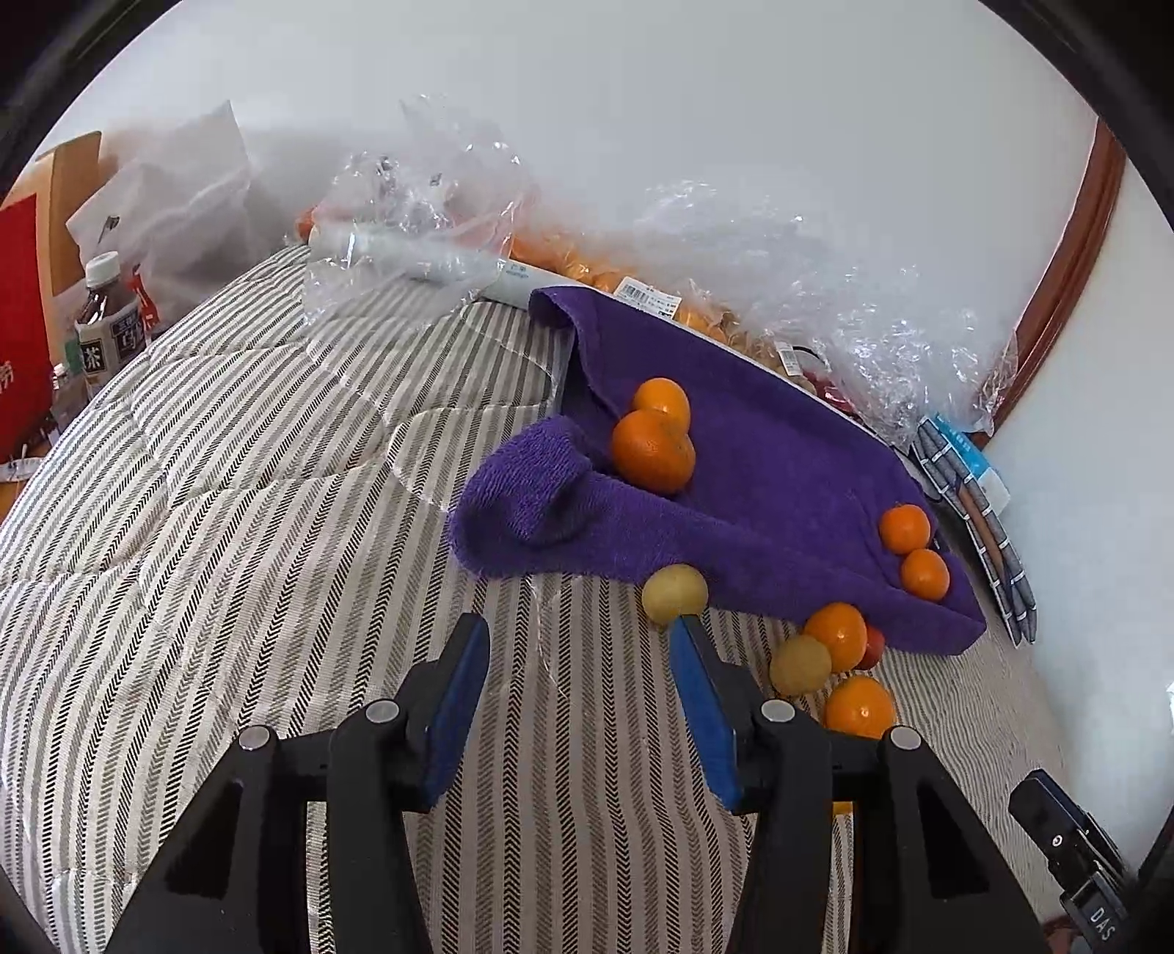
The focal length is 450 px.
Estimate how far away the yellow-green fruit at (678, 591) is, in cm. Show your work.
True size ≈ 2.5 cm
Edges: (642, 604), (705, 582)
Size in the image = √((705 − 642)² + (604 − 582)²) = 67 px
Depth = focal length × true size / size in the image = 450 × 2.5 / 67 = 16.8 cm
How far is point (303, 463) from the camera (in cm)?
15.6
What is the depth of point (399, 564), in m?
0.145
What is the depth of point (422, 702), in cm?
7.8
